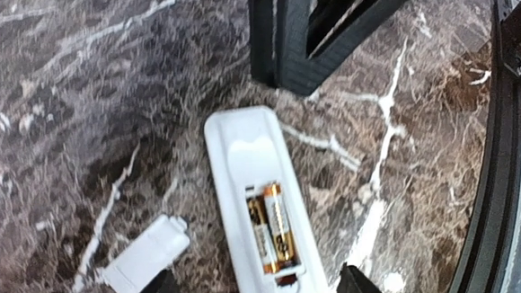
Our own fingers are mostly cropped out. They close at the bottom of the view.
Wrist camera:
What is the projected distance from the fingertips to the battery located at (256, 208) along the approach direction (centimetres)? 7cm
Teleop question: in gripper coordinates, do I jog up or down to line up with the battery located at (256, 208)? down
